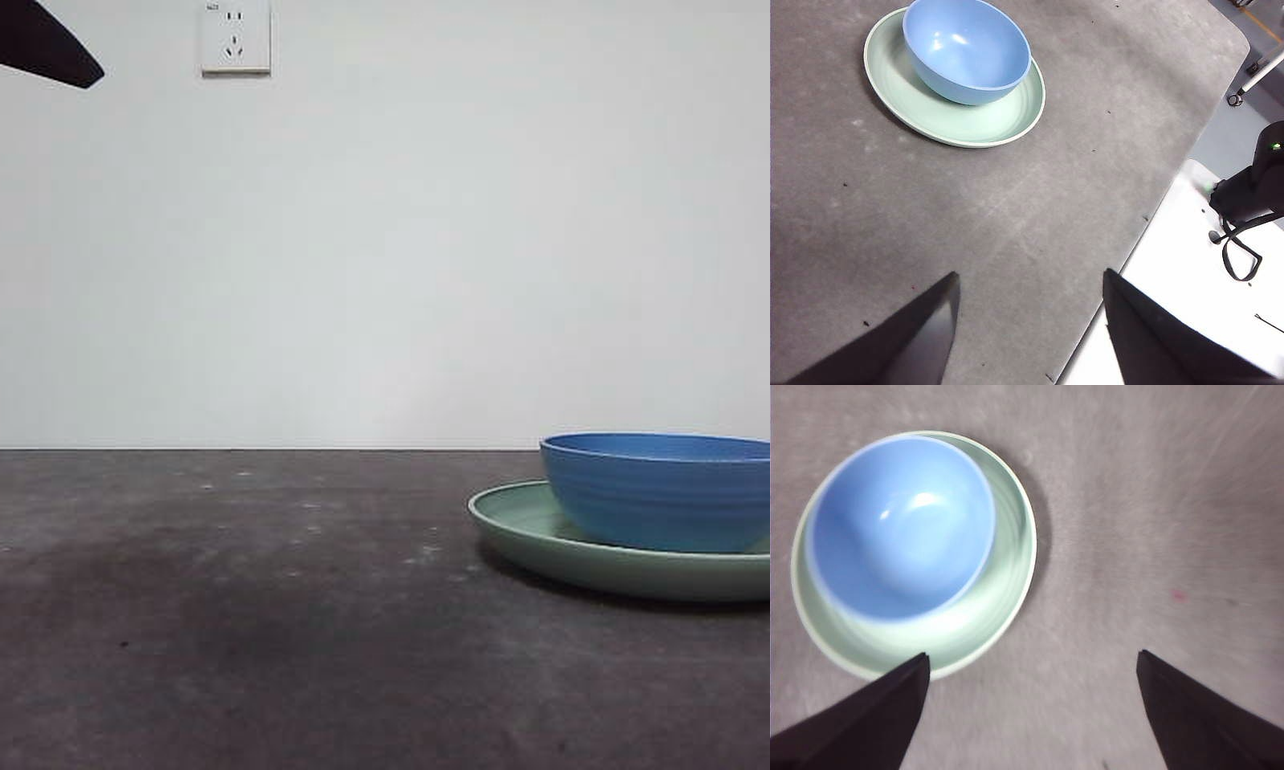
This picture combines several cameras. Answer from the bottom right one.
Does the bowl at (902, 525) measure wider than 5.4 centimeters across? yes
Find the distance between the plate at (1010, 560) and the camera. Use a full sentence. From the lens, the plate at (1010, 560) is about 29.0 centimeters away.
